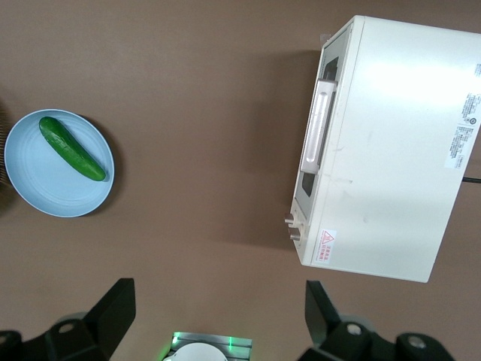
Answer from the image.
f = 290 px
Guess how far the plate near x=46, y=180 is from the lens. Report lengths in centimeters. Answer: 62.1 centimeters
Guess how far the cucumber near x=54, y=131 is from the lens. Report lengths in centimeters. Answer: 56.5 centimeters
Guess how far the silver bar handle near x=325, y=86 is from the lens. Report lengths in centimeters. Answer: 40.0 centimeters
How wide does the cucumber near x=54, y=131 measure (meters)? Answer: 0.042 meters
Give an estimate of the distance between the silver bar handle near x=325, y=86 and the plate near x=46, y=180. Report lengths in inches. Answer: 23.5 inches
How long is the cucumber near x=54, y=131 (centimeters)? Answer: 16.3 centimeters
